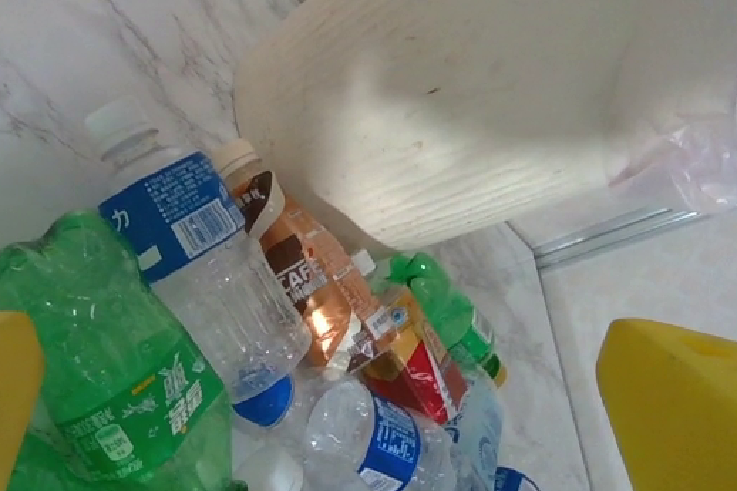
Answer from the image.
Measured horizontally, which side edge of the photo is a shorter distance from the green bottle seen at (133,393): right or left?
left
If the gripper's lateral error is its position minus the green bottle seen at (133,393)'s, with leftward positive in the camera view, is that error positive or negative?
negative
